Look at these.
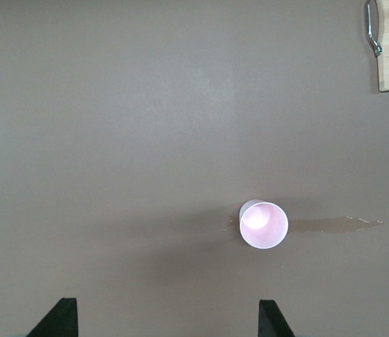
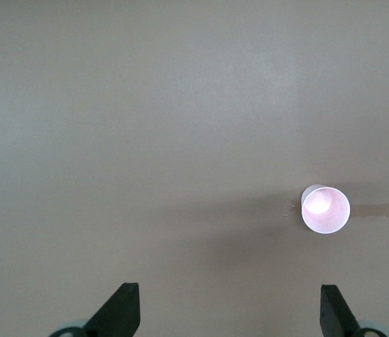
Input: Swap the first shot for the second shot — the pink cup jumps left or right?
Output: right
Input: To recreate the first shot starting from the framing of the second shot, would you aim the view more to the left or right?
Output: right
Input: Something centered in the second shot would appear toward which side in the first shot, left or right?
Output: left
